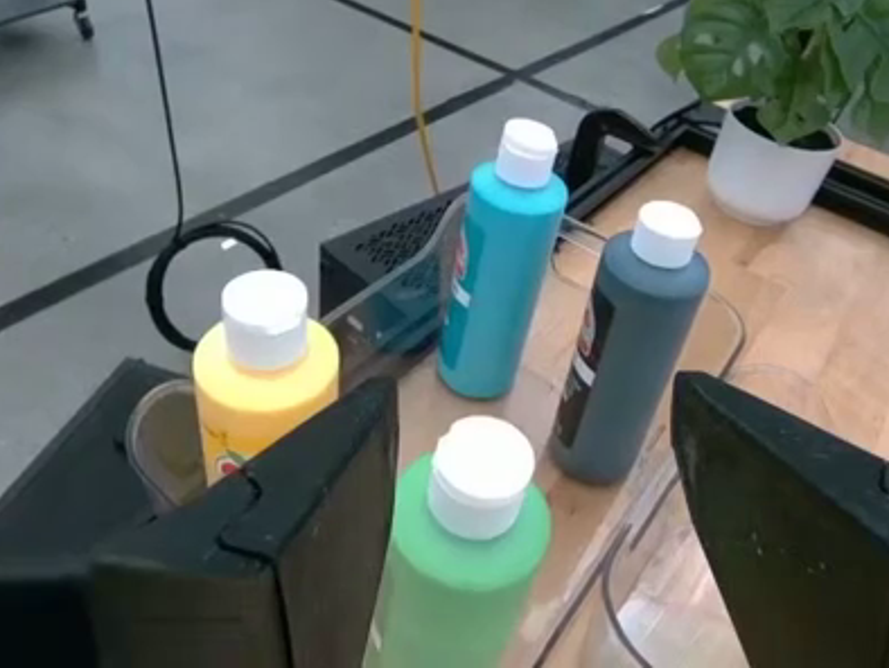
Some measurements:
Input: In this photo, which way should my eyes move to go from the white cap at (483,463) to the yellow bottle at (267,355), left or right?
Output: left
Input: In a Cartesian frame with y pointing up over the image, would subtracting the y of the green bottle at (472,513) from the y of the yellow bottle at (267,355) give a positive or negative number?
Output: positive
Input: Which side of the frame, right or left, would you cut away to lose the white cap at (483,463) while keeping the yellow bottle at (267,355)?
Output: right
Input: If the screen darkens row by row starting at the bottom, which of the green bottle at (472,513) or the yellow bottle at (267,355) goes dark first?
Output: the green bottle
